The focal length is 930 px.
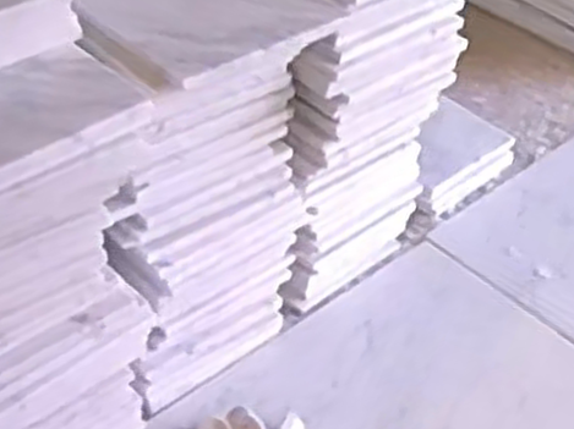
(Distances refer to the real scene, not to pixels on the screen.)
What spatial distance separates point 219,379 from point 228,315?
0.063m

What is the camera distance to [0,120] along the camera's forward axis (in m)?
0.582

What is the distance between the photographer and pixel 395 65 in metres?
0.817

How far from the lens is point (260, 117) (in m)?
0.778

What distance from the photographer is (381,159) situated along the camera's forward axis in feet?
2.996

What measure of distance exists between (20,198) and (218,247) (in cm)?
26.6

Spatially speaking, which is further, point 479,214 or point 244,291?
point 479,214

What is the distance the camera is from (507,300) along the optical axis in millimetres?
978

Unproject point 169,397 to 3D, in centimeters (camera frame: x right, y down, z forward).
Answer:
(-10.7, 16.8, 84.9)

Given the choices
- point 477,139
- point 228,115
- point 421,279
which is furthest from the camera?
point 477,139

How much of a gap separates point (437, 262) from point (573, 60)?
0.504 meters

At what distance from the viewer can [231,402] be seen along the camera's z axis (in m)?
0.838

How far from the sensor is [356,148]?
86.4cm

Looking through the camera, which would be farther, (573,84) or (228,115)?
(573,84)

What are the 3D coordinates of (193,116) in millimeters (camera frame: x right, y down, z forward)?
(-71, -74, 725)

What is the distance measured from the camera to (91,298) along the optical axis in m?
0.690

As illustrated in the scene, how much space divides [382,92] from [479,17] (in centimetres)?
61.9

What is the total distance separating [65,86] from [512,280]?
1.882 feet

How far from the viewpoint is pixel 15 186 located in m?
0.552

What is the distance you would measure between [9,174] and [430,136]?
0.660m

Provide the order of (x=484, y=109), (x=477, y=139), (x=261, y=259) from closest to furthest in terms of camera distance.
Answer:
(x=261, y=259) < (x=477, y=139) < (x=484, y=109)

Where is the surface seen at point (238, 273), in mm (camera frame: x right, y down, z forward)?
(-44, 54, 849)

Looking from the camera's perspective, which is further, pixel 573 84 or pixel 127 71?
pixel 573 84
